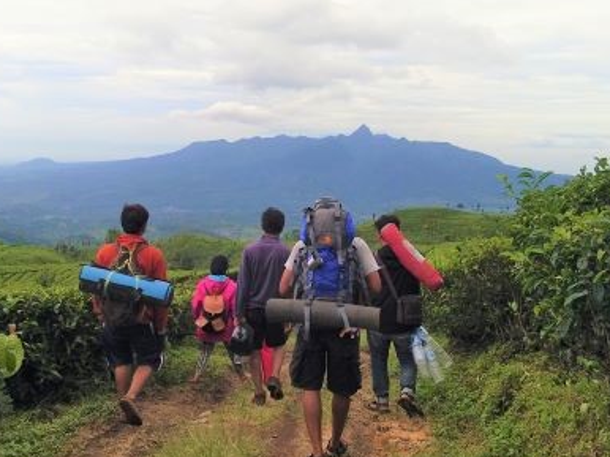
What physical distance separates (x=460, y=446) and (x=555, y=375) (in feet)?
3.36

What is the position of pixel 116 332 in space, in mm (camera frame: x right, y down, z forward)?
(-1890, 1045, 6813)

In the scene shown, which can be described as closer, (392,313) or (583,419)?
(583,419)

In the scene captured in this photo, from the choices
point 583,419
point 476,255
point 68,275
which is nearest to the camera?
point 583,419

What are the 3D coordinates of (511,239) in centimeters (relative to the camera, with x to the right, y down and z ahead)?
(213, 12, 723)

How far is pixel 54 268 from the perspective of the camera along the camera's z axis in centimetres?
3251

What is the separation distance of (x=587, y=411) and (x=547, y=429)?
0.37 metres

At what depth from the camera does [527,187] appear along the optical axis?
24.1 feet

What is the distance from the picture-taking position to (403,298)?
22.3 ft

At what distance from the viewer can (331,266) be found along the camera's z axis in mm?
5703

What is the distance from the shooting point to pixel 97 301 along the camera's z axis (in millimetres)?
6874

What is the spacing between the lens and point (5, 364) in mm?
6846

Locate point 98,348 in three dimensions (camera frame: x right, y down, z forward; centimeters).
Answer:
(-254, 148, 839)

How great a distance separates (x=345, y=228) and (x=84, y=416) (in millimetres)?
3457

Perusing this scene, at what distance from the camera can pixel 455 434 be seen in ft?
21.0

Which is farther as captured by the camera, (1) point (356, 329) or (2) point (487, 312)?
(2) point (487, 312)

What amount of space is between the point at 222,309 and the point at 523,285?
414 centimetres

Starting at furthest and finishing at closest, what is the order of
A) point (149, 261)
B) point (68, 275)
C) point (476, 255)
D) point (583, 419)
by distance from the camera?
point (68, 275), point (476, 255), point (149, 261), point (583, 419)

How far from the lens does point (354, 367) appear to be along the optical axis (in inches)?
224

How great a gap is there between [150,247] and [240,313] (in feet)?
4.05

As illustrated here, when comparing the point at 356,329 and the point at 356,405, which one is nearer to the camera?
the point at 356,329

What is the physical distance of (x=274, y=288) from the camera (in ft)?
23.9

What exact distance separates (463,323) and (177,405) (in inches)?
139
